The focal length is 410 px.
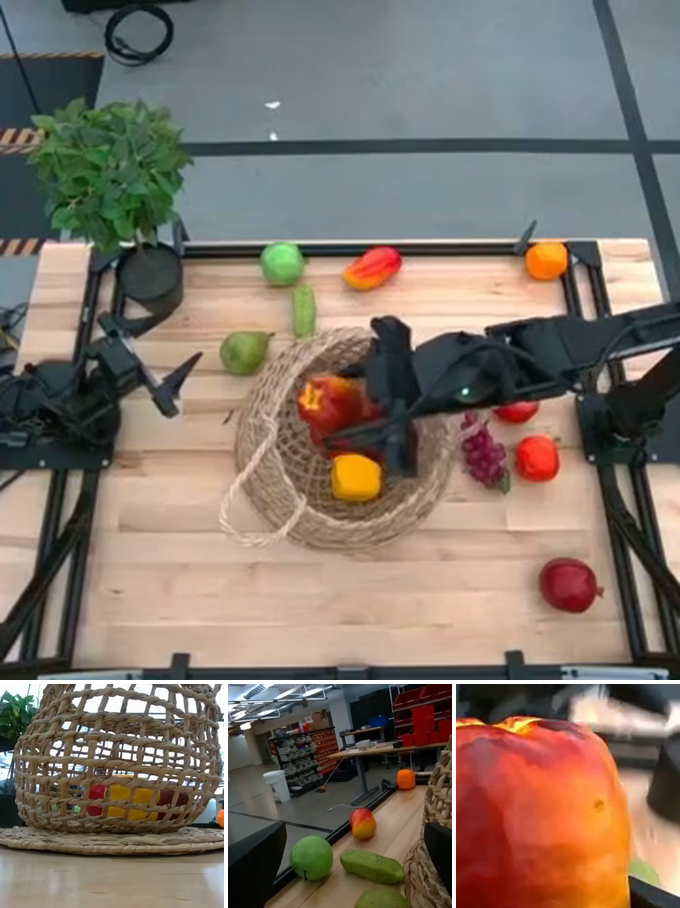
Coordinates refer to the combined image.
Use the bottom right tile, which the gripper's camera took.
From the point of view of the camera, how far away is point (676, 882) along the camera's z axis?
1.838 ft

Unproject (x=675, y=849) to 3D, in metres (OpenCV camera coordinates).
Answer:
(0.136, 0.072, 0.599)

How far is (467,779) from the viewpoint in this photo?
74mm

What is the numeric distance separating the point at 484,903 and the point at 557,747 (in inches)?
1.32

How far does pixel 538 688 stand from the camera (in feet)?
1.33

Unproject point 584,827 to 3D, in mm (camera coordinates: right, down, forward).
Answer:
(3, 6, 81)

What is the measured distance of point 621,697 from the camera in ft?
1.44

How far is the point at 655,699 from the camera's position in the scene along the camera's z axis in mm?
422

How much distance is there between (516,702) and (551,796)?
12.63 inches

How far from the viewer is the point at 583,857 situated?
81 millimetres

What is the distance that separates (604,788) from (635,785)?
58.2 centimetres

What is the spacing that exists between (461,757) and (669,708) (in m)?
0.37

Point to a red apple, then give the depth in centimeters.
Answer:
(492, 864), 7.4 centimeters

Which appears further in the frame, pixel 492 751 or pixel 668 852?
pixel 668 852

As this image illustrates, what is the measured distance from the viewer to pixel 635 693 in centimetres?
42.9

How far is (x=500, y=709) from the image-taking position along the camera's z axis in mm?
379
